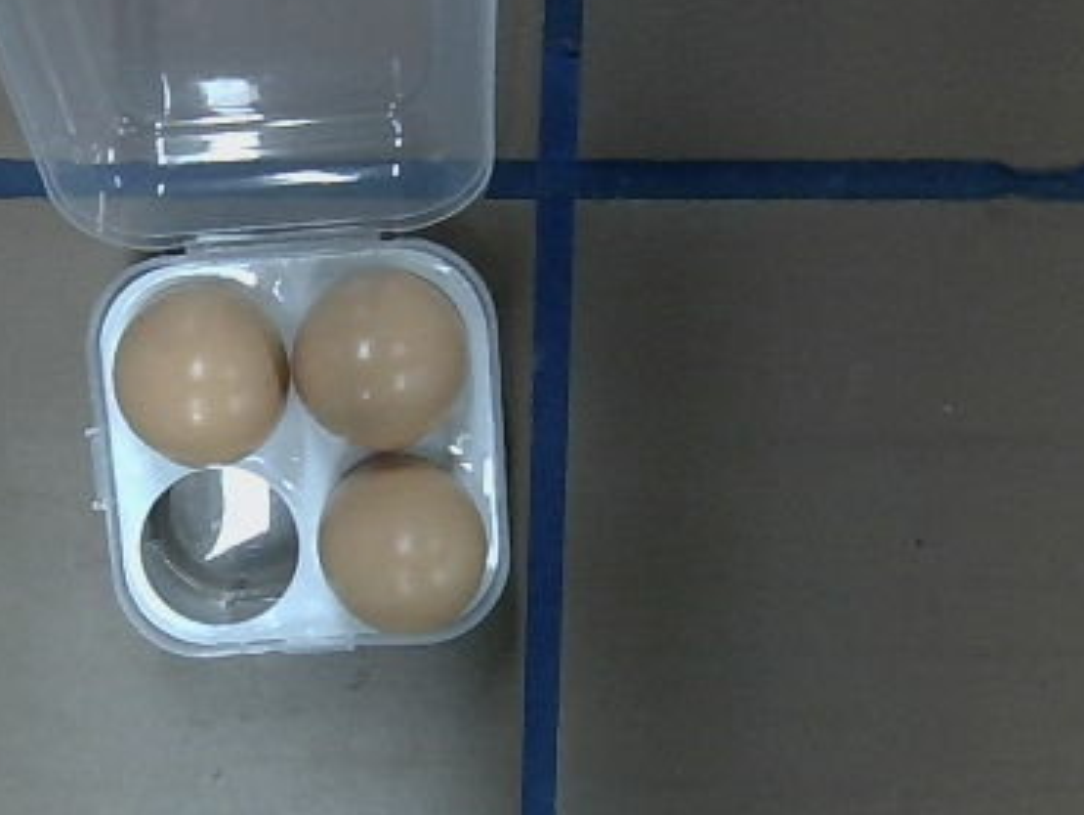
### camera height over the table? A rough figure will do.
0.37 meters

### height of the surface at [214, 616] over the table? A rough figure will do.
0.03 meters

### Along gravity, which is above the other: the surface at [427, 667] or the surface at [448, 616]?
The surface at [448, 616]

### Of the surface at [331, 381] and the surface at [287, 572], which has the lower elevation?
The surface at [287, 572]

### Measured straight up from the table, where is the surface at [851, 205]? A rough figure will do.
0.00 meters

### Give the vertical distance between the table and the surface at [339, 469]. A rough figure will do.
0.03 meters

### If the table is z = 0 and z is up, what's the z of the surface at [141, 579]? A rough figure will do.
0.03 meters

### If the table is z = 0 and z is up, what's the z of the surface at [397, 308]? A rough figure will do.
0.05 meters

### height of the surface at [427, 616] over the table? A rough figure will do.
0.06 meters

